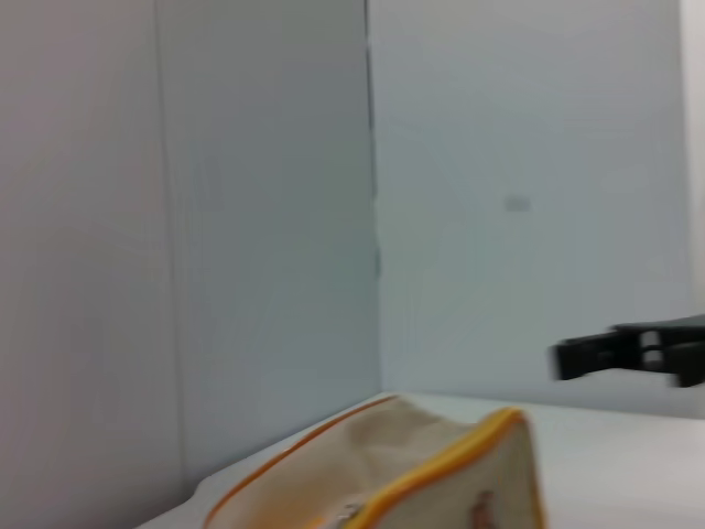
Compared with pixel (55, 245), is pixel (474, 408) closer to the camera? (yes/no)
No
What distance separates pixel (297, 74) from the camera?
Approx. 82.0 centimetres
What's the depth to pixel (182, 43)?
Approx. 65.5 centimetres
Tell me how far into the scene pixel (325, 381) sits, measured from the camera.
Approx. 86.9 centimetres
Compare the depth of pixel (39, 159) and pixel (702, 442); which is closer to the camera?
Pixel (39, 159)
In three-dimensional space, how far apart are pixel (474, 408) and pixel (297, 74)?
Approx. 48.1 centimetres
